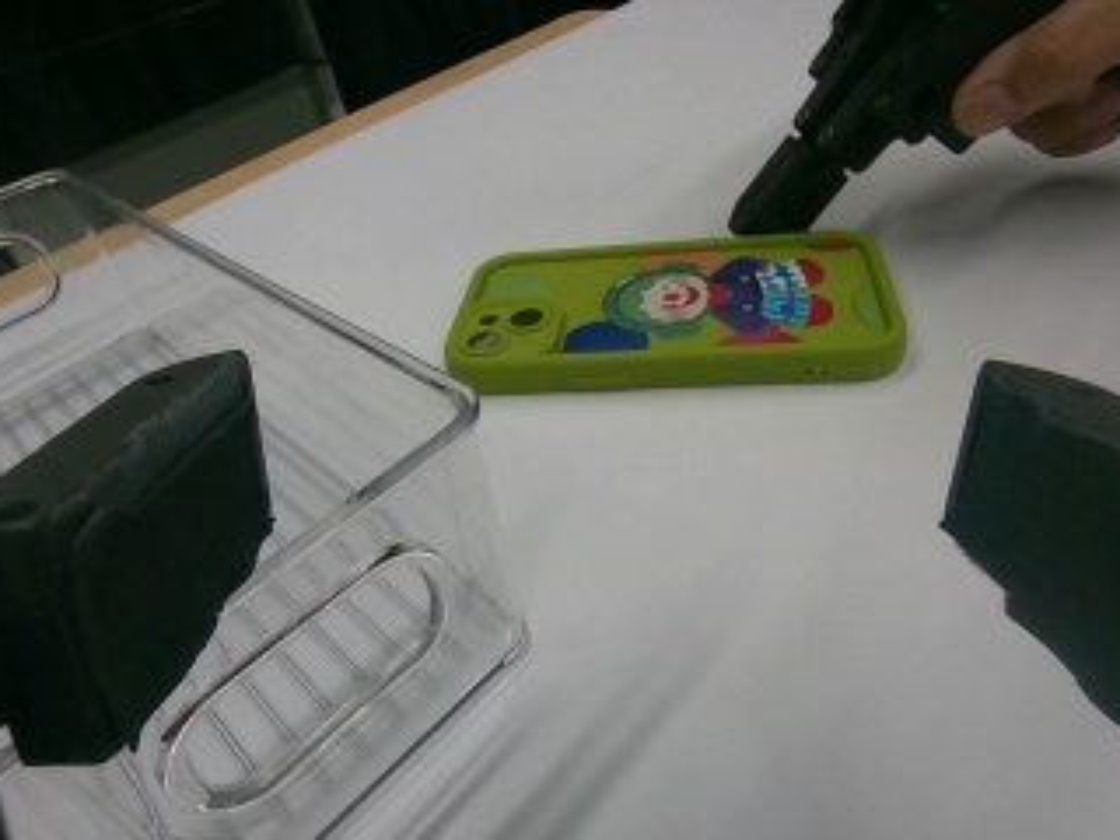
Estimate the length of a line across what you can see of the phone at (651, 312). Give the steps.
Real span ≈ 15.3 cm
Opposite edges: (455, 320), (899, 303)
Apparent span = √((899 − 455)² + (320 − 303)²) = 444 px
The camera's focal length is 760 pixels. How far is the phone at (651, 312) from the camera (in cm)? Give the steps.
Distance = focal length × real span / apparent span = 760 × 15.3 / 444 = 26.2 cm
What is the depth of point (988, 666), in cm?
16.5
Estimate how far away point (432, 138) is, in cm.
46.6
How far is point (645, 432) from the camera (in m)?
0.238
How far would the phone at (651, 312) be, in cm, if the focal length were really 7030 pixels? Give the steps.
Distance = focal length × real span / apparent span = 7030 × 15.3 / 444 = 242.2 cm
